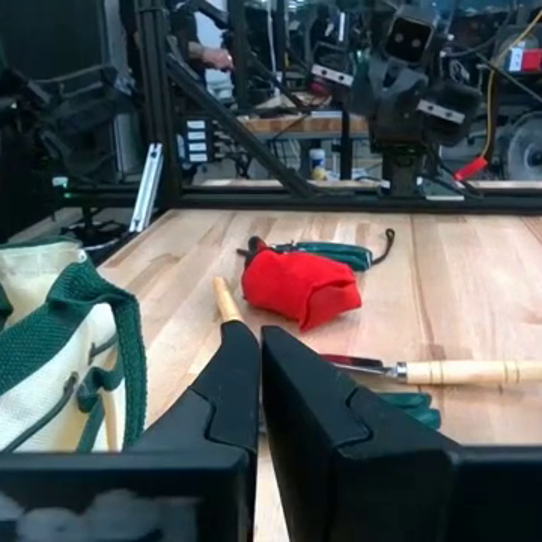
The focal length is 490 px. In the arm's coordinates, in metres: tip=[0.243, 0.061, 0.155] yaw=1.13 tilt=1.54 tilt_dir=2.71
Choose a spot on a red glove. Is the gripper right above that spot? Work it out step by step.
Red glove: pixel (298, 285)
Going straight down, the gripper lands: below the picture
Offset right in the picture ≈ 0.044 m
Offset up in the picture ≈ 0.295 m
Picture right, in the arm's axes = (cos(yaw), sin(yaw)) = (cos(1.13), sin(1.13)) = (0.427, 0.904)
Picture up, in the arm's axes = (-sin(yaw), cos(yaw)) = (-0.904, 0.427)
Move = offset right · picture right + offset up · picture up = 0.044 · (0.427, 0.904) + 0.295 · (-0.904, 0.427) = (-0.248, 0.166) m
New position = tip + move = (0.243, 0.061) + (-0.248, 0.166) = (-0.005, 0.227) m
Distance to move = √((-0.248)² + 0.166²) = 0.298 m
Lined up (within 0.02 m)? 0.298 ≥ 0.02, so no
